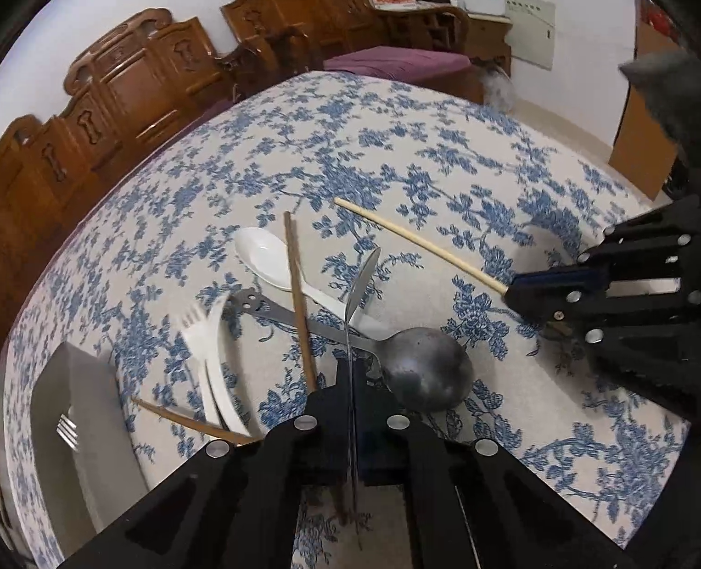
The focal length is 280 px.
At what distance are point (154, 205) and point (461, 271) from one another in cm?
38.4

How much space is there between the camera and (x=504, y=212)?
18.8cm

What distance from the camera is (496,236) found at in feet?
0.581

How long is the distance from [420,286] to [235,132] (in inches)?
15.23

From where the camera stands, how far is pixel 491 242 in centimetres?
17.5

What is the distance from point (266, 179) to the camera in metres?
0.266

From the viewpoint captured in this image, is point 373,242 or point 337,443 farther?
point 373,242

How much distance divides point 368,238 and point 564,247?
0.148m

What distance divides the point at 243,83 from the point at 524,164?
0.898 meters

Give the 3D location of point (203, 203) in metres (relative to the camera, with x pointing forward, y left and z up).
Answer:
(0.274, 0.163, 0.092)

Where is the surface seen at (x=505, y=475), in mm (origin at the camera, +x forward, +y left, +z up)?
(53, -41, -50)

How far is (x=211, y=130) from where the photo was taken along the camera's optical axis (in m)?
0.418

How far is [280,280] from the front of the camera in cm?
18.5

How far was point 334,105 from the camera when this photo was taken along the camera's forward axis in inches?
13.80

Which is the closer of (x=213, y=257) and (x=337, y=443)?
(x=337, y=443)

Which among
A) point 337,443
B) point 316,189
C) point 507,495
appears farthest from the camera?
point 316,189

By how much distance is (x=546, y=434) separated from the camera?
0.347 ft

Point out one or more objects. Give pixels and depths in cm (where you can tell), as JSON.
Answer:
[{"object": "white spoon", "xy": [264, 259], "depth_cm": 18.9}, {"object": "slim spoon", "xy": [362, 282]}, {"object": "darker chopstick", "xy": [299, 300], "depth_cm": 17.1}]
